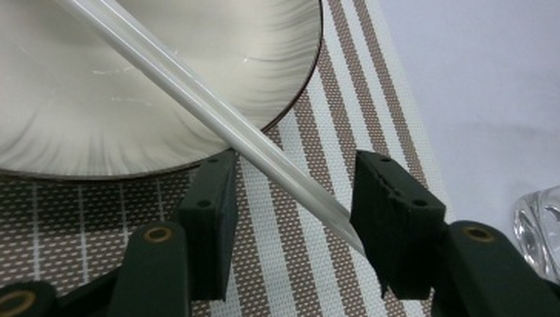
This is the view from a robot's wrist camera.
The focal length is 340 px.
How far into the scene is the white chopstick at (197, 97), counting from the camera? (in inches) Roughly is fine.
about 4 inches
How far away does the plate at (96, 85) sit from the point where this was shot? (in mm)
about 118 millimetres
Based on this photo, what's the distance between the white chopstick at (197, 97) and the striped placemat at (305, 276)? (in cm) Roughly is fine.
about 9 centimetres
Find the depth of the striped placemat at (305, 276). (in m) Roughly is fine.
about 0.14 metres
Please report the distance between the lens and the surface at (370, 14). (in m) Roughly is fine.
about 0.22 metres
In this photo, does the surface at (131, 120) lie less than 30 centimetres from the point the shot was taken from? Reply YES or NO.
YES
